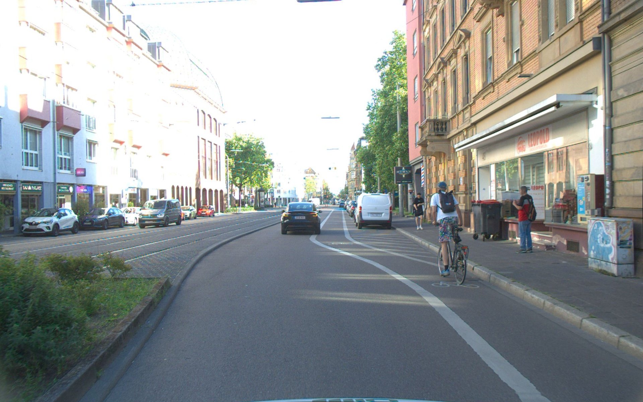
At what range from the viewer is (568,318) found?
292 inches

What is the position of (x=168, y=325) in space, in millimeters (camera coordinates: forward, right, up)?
(6861, -2004, -1546)

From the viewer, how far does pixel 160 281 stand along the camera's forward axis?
365 inches

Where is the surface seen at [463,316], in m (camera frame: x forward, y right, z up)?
(7.50, 1.90, -1.57)

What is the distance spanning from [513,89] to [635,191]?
7521 millimetres

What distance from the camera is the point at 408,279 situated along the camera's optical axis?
37.2 ft

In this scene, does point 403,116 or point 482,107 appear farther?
point 403,116

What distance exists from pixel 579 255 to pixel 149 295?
10135mm

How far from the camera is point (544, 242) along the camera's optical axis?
48.5 feet

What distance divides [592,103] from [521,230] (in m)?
3.92

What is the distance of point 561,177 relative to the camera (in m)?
16.1

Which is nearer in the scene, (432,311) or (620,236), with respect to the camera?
(432,311)

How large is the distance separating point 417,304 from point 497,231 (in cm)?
1103

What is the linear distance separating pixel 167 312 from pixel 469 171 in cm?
1902

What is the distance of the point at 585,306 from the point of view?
750 cm

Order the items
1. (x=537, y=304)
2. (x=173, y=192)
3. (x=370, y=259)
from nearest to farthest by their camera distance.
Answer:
(x=537, y=304), (x=370, y=259), (x=173, y=192)

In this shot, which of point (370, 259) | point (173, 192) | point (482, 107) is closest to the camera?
point (370, 259)

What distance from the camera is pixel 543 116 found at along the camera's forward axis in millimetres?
12607

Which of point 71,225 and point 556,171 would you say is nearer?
point 556,171

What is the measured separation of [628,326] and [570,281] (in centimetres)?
350

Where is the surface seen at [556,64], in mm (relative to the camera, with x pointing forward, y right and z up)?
(13468, 5728, 3165)

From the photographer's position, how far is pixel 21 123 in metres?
32.6

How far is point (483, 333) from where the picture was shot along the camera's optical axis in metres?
6.53
